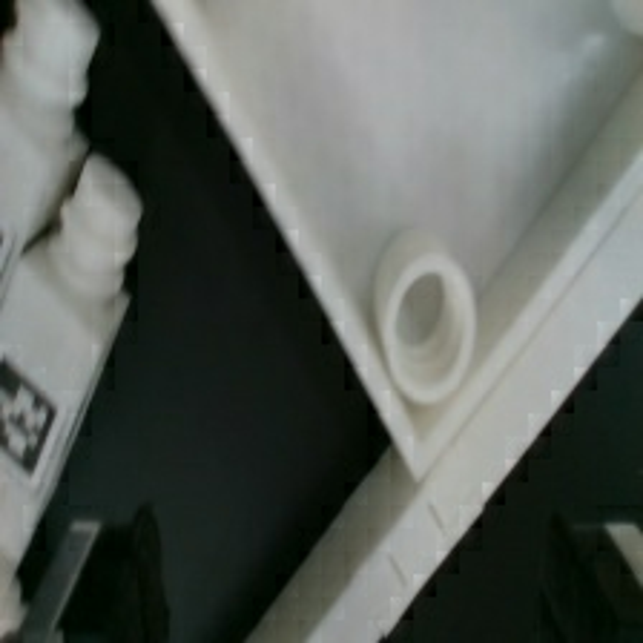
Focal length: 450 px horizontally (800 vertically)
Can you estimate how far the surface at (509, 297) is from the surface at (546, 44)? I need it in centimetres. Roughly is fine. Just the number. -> 6
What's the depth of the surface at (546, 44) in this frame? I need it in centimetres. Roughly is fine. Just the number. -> 18
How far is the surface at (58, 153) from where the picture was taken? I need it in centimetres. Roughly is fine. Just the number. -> 15
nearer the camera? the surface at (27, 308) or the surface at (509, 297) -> surface at (27, 308)
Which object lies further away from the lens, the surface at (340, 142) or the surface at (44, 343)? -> surface at (340, 142)
